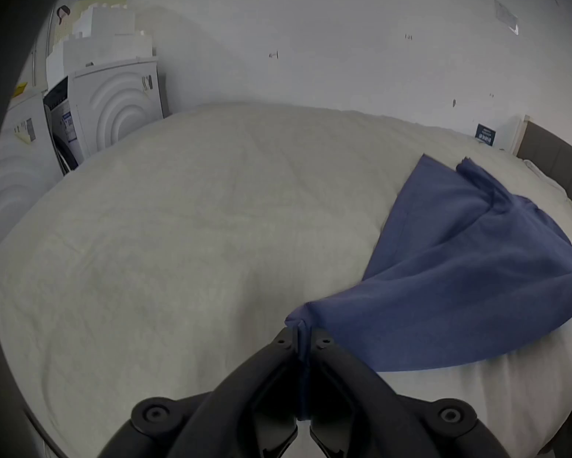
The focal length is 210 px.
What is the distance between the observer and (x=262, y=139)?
13.84 inches

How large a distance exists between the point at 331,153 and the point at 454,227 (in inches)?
8.13

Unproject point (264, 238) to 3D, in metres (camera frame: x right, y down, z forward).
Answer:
(-0.018, 0.007, 0.166)

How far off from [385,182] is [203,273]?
231 millimetres

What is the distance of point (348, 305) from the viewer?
0.12 meters

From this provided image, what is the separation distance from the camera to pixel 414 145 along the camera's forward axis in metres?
0.41

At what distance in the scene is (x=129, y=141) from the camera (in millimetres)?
453

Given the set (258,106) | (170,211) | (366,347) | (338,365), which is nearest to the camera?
(338,365)

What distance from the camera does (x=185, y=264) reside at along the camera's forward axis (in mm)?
146

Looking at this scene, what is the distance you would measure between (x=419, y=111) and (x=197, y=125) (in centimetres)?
104.2

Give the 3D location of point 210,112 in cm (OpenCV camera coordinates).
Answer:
(-27.9, -42.0, 65.5)

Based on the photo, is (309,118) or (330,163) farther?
(309,118)

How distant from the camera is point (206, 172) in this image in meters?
0.26

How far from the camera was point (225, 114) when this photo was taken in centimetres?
58.7

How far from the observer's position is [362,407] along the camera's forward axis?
4.5cm

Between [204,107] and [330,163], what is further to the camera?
[204,107]

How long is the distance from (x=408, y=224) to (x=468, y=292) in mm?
88

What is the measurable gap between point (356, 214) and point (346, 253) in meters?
0.05

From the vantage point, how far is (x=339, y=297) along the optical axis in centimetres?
12.8

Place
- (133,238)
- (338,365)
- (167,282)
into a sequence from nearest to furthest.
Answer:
1. (338,365)
2. (167,282)
3. (133,238)

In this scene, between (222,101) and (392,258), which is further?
(222,101)

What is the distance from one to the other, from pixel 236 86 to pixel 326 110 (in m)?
0.49

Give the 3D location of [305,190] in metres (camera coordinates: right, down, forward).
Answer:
(0.020, -0.040, 0.218)
